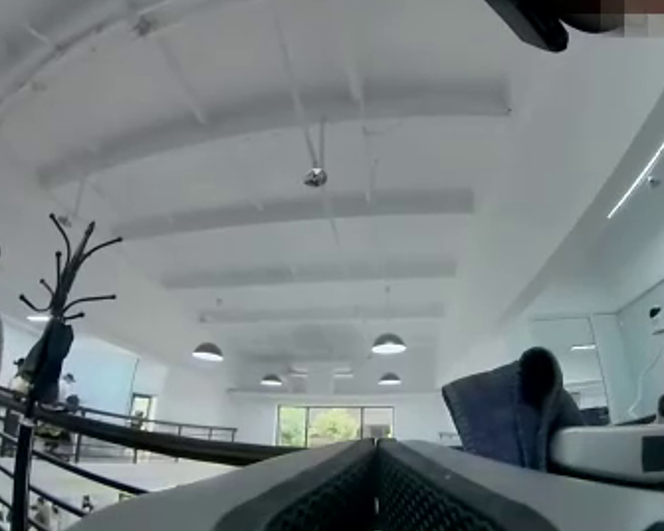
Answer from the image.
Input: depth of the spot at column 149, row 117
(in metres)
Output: That's 3.244 m.
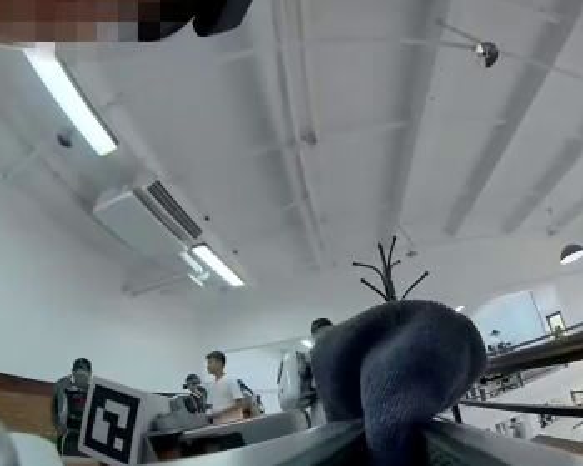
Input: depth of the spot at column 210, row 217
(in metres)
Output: That's 4.418 m.
